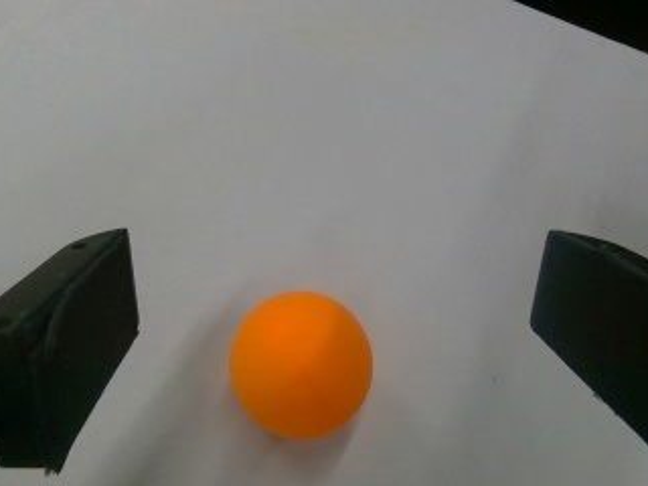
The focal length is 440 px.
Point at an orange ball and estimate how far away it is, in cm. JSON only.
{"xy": [300, 365], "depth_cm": 11.0}
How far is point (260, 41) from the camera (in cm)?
23.6
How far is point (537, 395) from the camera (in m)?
0.151
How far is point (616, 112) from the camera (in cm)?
24.6
